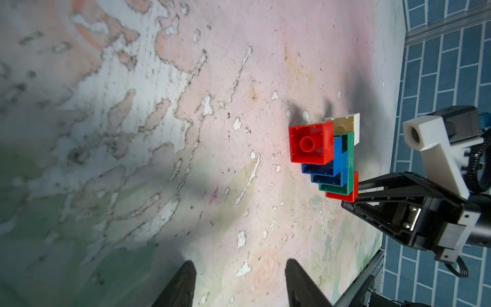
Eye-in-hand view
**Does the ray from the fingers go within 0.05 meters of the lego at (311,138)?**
No

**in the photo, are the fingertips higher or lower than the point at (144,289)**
In the photo, the fingertips appear higher than the point at (144,289).

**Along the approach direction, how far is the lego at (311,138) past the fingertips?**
0.071 meters ahead.

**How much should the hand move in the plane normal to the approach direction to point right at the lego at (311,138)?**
The gripper should go 0.058 meters to the right and 0.043 meters up.

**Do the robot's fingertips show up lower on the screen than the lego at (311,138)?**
Yes.

